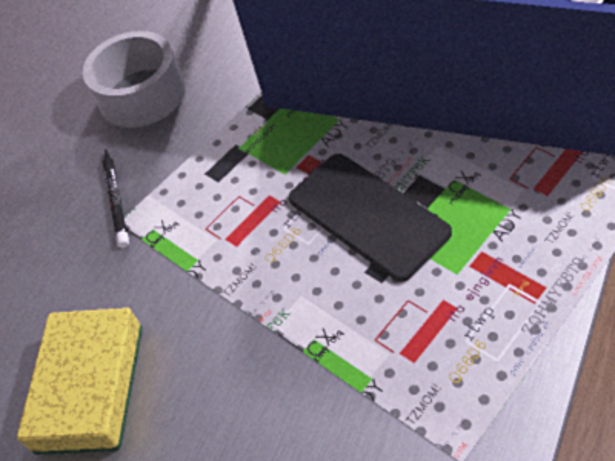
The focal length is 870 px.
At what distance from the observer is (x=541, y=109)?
76.6cm

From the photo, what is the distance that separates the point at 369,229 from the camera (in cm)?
77.5

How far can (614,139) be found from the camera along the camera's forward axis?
766 millimetres

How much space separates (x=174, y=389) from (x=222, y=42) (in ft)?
1.366

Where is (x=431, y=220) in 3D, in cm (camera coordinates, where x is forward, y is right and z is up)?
(76.9, 11.0, 0.9)

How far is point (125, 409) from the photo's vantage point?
721 millimetres

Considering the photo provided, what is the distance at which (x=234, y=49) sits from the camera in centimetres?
95.9

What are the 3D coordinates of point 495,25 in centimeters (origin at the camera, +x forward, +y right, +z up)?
(70.4, 15.6, 17.0)

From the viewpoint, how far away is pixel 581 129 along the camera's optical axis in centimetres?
77.0

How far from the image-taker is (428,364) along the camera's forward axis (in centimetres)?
69.8

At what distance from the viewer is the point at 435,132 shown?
83.8 cm

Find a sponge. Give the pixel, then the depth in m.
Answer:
(82,383), 0.710 m

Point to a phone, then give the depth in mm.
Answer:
(371, 217), 782 mm

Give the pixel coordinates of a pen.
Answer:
(116,202)
